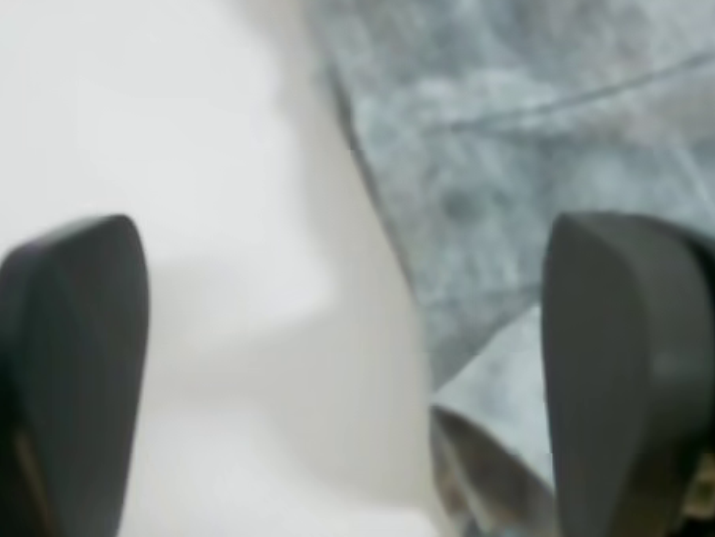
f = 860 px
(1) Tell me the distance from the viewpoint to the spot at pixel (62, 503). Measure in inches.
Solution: About 3.4in.
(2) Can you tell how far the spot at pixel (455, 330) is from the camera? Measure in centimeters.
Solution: Roughly 19.2cm from the viewpoint.
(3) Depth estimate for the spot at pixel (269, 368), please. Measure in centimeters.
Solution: I'd estimate 21.0cm.
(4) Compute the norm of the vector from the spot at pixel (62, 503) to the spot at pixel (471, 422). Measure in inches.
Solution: ~4.4in
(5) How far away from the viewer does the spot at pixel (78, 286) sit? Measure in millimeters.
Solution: I'd estimate 98mm.
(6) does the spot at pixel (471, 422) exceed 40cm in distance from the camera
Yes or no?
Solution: no
